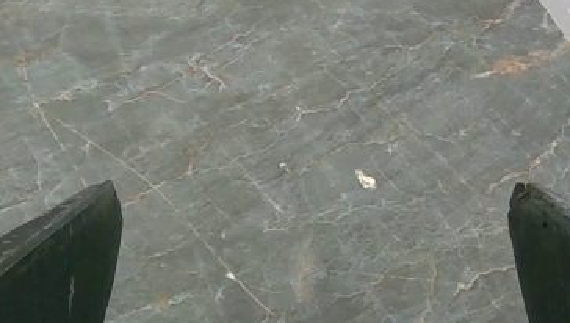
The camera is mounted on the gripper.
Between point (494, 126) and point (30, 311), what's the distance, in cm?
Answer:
25.0
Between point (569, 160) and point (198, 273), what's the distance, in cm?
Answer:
17.8
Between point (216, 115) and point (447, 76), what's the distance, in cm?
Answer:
11.7
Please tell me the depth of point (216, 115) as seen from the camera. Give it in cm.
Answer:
28.7
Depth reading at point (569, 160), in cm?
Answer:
30.7
